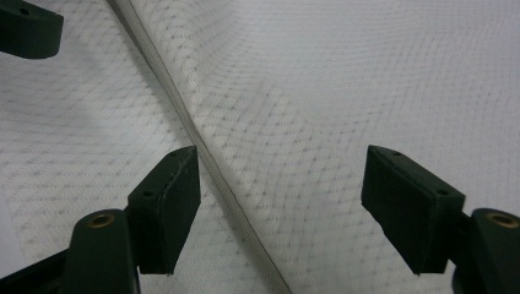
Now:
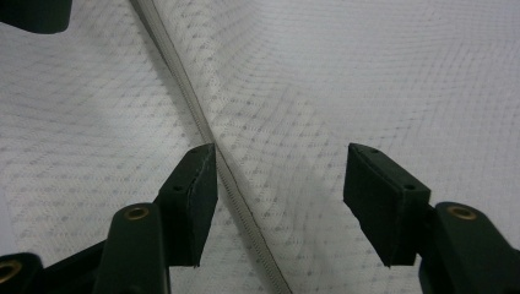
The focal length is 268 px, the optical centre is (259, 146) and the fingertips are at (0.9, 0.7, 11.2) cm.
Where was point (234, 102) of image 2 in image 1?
[213, 95]
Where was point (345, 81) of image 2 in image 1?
[319, 73]
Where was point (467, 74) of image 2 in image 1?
[433, 60]
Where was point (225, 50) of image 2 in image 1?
[202, 49]
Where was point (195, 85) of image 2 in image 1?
[176, 82]
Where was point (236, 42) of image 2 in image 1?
[213, 41]
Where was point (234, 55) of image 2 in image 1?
[212, 54]
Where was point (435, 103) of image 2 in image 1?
[405, 88]
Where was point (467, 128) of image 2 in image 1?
[435, 109]
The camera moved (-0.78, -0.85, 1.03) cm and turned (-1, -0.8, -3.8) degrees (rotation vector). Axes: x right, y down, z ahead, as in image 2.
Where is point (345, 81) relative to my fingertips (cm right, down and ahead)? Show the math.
Same point in image 1: (319, 73)
Lens distortion: small
With the camera's turn undone = (319, 73) rotated by (1, 0.8, 3.8) degrees = (328, 72)
Parallax in x = 328 - 345 = -17 px
Pixels from centre = 328 - 259 = 69 px
Depth = (focal length * move right - pixels from centre * move ahead) / parallax = (268 * (-0.78) - 69 * 1.03) / (-17) = (-209.04 - 71.07) / (-17) = -280.11 / (-17) = 16.5 cm
Right of the camera = (x - centre x) * depth / focal length = (345 - 259) * 16.5 / 268 = 5.3 cm
Down from the camera = (y - centre y) * depth / focal length = (81 - 146) * 16.5 / 268 = -4.0 cm
From the fingertips = (right, down, depth) - fingertips = (5.3, -4.0, 16.5) - (0.9, 0.7, 11.2) = (4.4, -4.7, 5.3) cm
Between the fingers? no
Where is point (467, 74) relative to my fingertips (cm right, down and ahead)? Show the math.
Same point in image 1: (433, 60)
Lens distortion: small
With the camera's turn undone = (433, 60) rotated by (1, 0.8, 3.8) degrees = (445, 66)
Parallax in x = 445 - 467 = -22 px
Pixels from centre = 445 - 259 = 186 px
Depth = (focal length * move right - pixels from centre * move ahead) / parallax = (268 * (-0.78) - 186 * 1.03) / (-22) = (-209.04 - 191.58) / (-22) = -400.62 / (-22) = 18.2 cm
Right of the camera ≈ 14.3 cm
Down from the camera ≈ -5.0 cm
From the fingertips = (right, down, depth) - fingertips = (14.3, -5.0, 18.2) - (0.9, 0.7, 11.2) = (13.4, -5.7, 7.0) cm
Between the fingers? no
